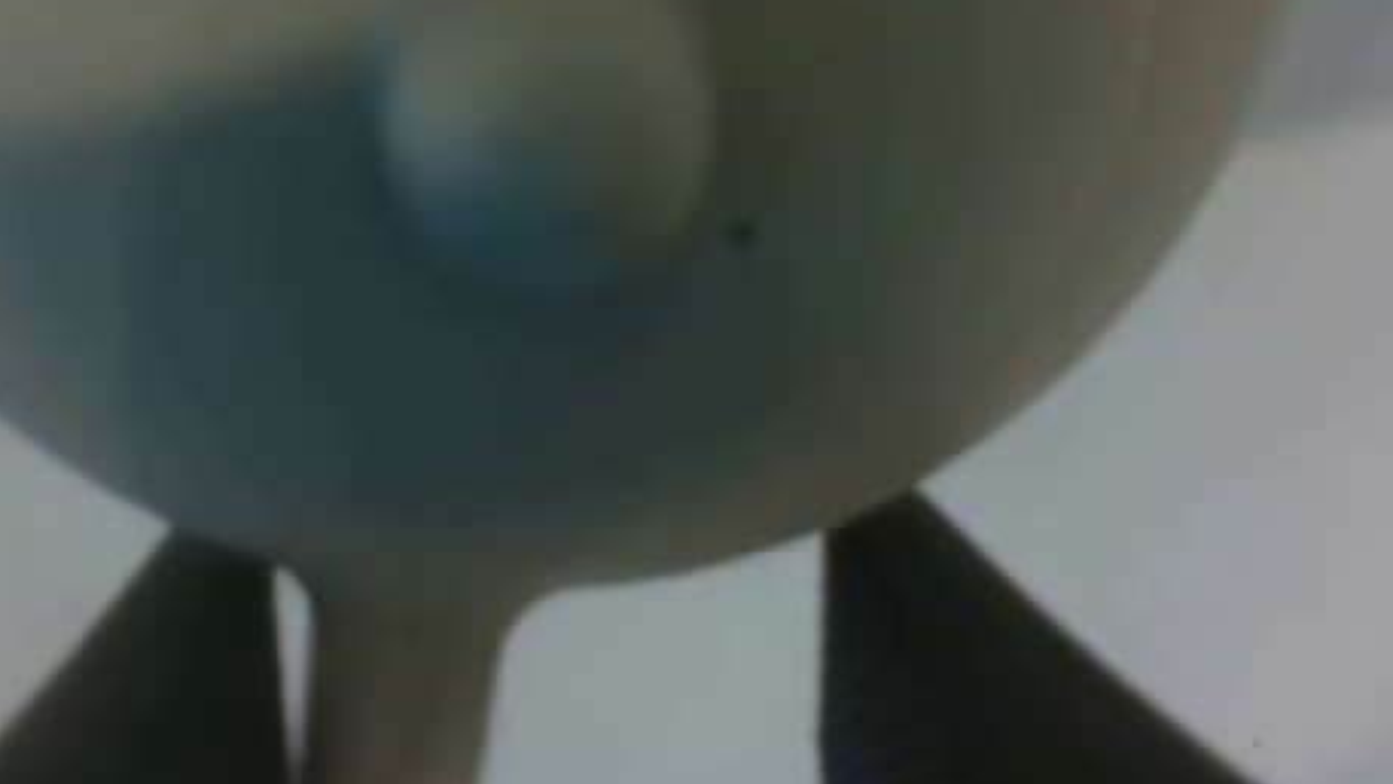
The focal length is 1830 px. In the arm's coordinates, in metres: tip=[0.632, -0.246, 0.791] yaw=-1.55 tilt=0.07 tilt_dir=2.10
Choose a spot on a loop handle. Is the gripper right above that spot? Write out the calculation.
Loop handle: pixel (397, 724)
Going straight down, the gripper lands at: (548, 234)
Offset right in the picture ≈ -0.008 m
Offset up in the picture ≈ 0.003 m
Picture right, in the arm's axes = (cos(yaw), sin(yaw)) = (cos(-1.55), sin(-1.55)) = (0.021, -1.000)
Picture up, in the arm's axes = (-sin(yaw), cos(yaw)) = (1.000, 0.021)
Move = offset right × picture right + offset up × picture up = -0.008 × (0.021, -1.000) + 0.003 × (1.000, 0.021) = (0.003, 0.008) m
Goal = tip + move = (0.632, -0.246) + (0.003, 0.008) = (0.635, -0.238) m
Length of the move = √(0.003² + 0.008²) = 0.009 m
Lined up (within 0.02 m)? 0.009 < 0.02, so yes
